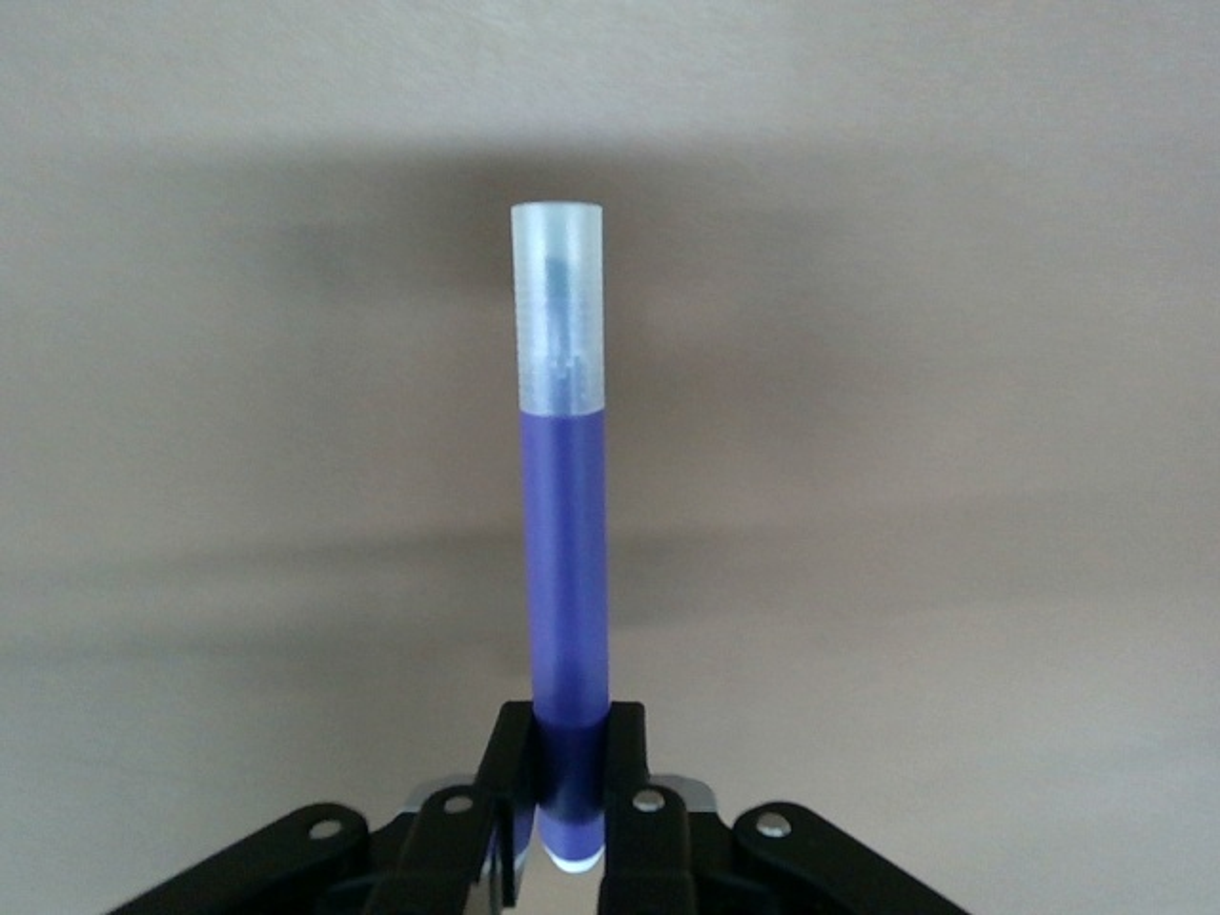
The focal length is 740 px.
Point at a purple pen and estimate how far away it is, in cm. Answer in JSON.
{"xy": [557, 237], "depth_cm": 12.1}
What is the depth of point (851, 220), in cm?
17.4
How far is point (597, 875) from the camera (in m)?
0.272
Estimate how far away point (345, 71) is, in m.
0.152
